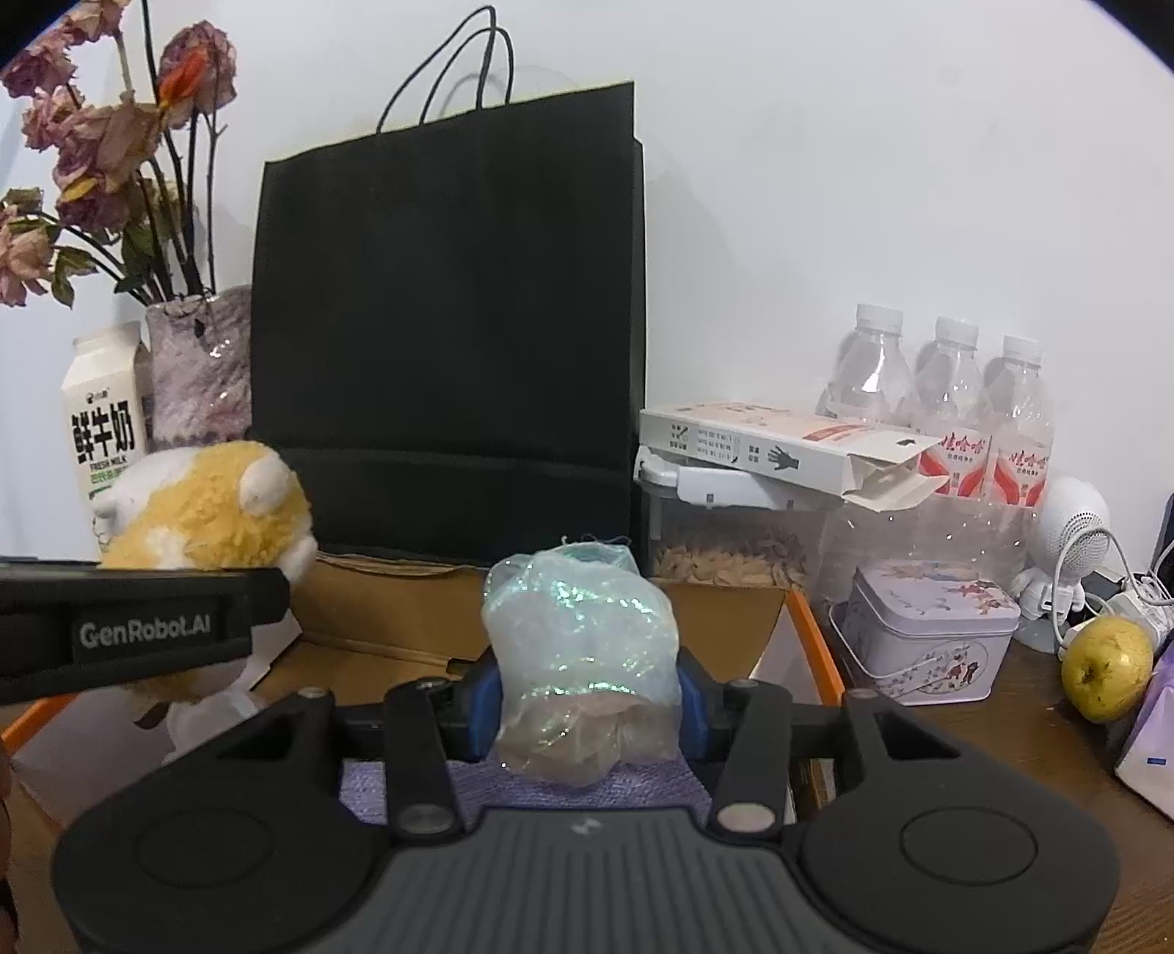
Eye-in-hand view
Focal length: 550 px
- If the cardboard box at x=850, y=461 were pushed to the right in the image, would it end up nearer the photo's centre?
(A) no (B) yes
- (A)
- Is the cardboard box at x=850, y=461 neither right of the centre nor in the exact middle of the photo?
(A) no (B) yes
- (A)
